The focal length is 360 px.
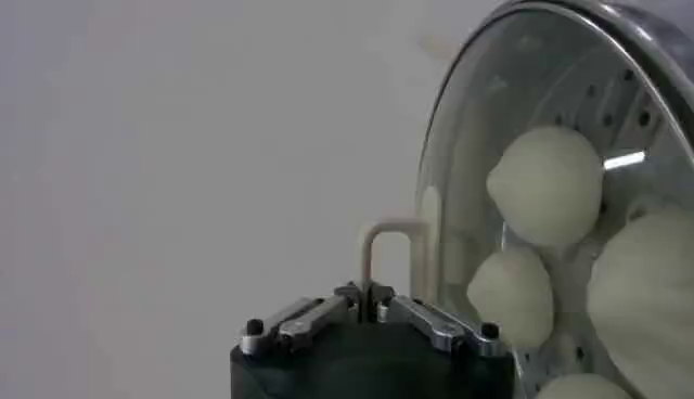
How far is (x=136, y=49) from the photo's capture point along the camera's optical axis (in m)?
0.55

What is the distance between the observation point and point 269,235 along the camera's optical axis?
20.47 inches

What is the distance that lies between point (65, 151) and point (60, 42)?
169 millimetres

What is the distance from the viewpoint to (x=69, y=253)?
0.51 meters

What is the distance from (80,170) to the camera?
0.52m

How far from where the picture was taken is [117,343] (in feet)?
1.65

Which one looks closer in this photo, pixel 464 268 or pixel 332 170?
pixel 464 268

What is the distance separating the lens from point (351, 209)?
52.3 cm

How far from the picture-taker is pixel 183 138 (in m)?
0.53

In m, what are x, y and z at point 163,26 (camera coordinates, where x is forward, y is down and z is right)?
(0.554, -0.270, -0.283)

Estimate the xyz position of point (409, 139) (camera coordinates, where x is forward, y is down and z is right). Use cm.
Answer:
(53.3, -9.0, 9.6)

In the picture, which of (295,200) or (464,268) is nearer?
(464,268)

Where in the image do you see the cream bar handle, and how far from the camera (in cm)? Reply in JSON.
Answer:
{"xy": [393, 253], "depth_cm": 51.7}

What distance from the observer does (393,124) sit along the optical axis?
536 millimetres

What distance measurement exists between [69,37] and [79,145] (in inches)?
6.72

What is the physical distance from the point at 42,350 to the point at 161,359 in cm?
16.5

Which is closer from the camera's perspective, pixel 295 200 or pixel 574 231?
pixel 574 231

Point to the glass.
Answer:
(542, 184)

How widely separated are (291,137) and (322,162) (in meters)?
0.06
